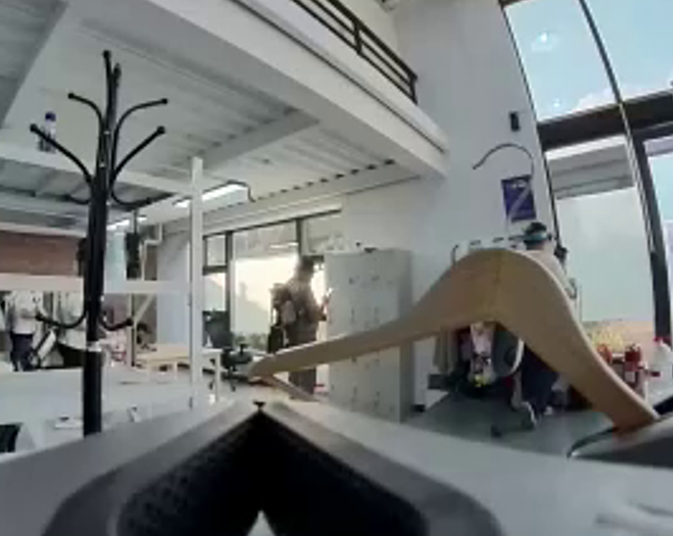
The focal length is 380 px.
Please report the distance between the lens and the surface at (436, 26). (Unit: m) Its depth is about 4.043 m.
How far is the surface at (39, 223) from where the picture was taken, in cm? Depth: 403.6 cm.
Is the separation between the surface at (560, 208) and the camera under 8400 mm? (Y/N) Y
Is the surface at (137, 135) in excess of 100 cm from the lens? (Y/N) Y
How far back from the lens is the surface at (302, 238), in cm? About 542.1 cm.
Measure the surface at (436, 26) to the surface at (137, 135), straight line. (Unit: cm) About 363.4 cm.
